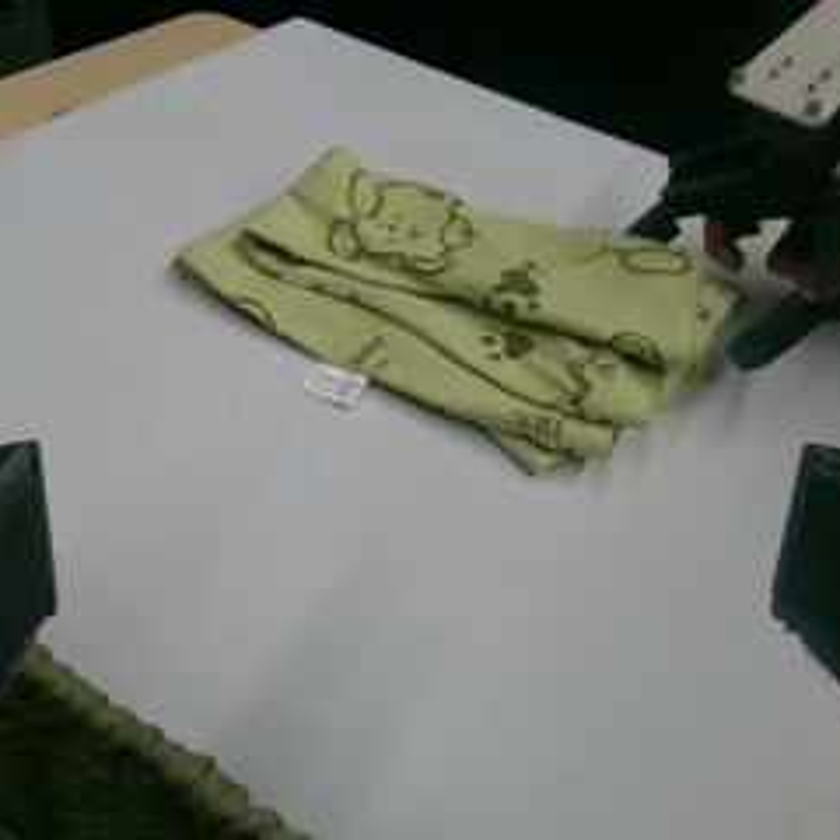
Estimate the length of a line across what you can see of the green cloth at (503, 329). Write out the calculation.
Physical size ≈ 25.6 cm
Opposite edges: (198, 242), (692, 384)
Apparent size = sqrt((692 - 198)^2 + (384 - 242)^2) = 514 px
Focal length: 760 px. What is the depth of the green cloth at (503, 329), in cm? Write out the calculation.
Depth = focal length * physical size / apparent size = 760 * 25.6 / 514 = 37.9 cm
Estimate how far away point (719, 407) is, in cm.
38.2
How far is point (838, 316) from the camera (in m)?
0.347
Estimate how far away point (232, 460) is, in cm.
30.9
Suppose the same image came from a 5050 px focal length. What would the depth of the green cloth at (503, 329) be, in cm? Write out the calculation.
Depth = focal length * physical size / apparent size = 5050 * 25.6 / 514 = 251.5 cm
